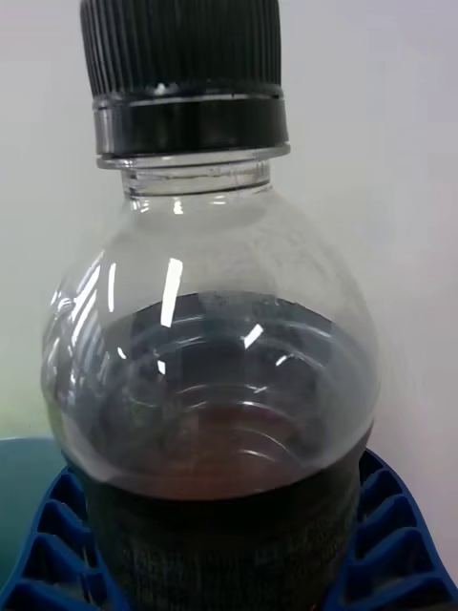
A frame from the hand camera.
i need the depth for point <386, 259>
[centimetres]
Close to 22.4 centimetres.

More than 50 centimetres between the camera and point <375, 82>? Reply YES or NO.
NO

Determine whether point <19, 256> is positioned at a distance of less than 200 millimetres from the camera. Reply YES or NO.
NO

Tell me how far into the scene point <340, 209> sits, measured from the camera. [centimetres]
About 21.8 centimetres.

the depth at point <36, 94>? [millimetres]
229 millimetres from the camera.

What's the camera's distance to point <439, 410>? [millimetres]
Maybe 249 millimetres.

